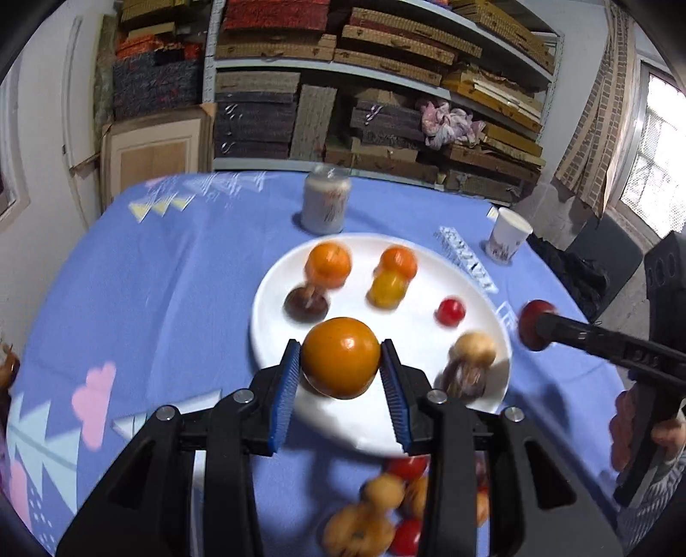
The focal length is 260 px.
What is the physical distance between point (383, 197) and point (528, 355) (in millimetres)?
389

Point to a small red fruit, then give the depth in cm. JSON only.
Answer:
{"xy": [450, 311], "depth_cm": 26.7}

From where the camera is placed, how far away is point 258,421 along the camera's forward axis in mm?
70

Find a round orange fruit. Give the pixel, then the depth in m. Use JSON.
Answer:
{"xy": [340, 357], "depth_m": 0.105}

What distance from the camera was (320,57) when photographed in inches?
33.48

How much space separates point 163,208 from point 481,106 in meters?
1.509

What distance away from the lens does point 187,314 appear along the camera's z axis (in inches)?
9.37

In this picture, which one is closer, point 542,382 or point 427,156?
point 542,382

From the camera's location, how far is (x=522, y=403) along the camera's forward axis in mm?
215

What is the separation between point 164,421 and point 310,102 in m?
1.329

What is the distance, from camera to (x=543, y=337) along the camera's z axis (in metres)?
0.146

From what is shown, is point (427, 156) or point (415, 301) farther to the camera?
point (427, 156)

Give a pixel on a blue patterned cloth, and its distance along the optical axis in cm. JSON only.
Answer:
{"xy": [171, 279], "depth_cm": 26.6}

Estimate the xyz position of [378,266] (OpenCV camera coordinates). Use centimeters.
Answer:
(4.9, -2.0, 32.7)

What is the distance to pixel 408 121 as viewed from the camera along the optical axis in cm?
112.5

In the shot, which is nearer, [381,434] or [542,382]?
[381,434]

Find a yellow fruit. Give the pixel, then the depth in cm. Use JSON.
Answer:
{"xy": [386, 289], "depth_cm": 26.7}

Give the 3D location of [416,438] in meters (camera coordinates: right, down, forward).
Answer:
(0.022, 0.045, 0.064)

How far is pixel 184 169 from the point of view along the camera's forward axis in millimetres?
991

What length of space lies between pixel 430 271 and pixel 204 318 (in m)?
0.271

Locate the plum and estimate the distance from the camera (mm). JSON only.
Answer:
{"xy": [529, 323], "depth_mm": 160}

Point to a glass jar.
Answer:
(325, 205)

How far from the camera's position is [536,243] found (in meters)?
1.076
